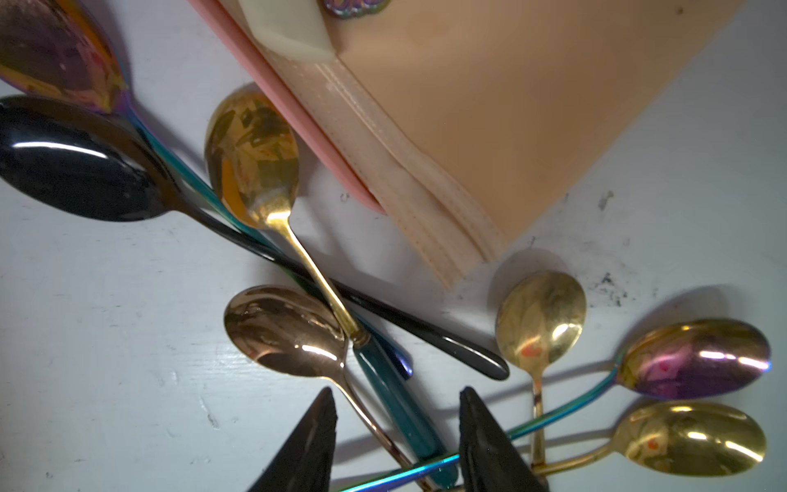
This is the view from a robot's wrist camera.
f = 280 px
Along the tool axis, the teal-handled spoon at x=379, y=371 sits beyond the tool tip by 2 cm.
